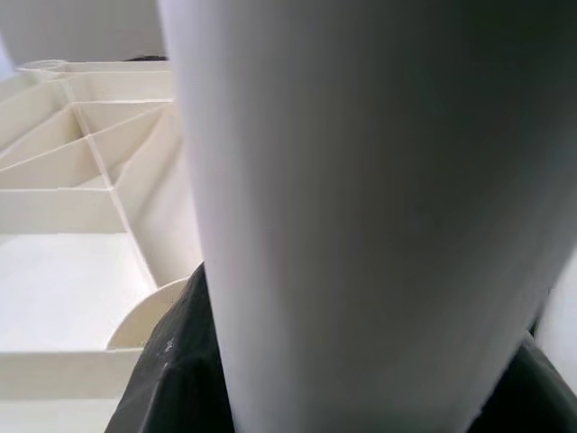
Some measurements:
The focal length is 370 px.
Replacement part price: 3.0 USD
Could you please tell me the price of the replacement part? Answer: The replacement part costs 3.0 USD.
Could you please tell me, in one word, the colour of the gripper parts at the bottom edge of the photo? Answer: Black
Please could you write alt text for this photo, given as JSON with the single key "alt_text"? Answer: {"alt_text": "Close-up of a smooth pale object in front of a ribbed piece with open compartments"}
What's the z-distance of the spot at pixel [347, 121] from the camera? Answer in a sentence. Answer: The estimated depth of the spot at pixel [347, 121] from the camera is 42 mm.
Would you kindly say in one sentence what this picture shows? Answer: A large, smooth, pale object fills the foreground between the gripper's fingers, with a ribbed, cream-coloured piece to the left.
